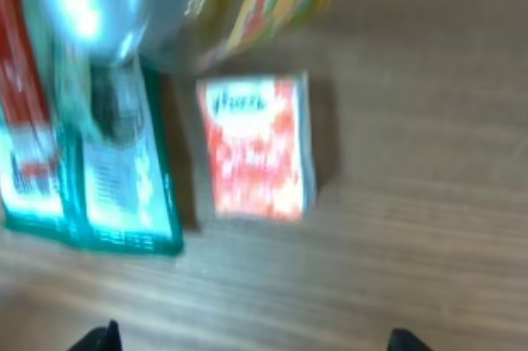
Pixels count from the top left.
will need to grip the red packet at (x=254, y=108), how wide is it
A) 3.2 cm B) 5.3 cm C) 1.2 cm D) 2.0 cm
B
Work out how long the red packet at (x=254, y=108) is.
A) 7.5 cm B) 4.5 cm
A
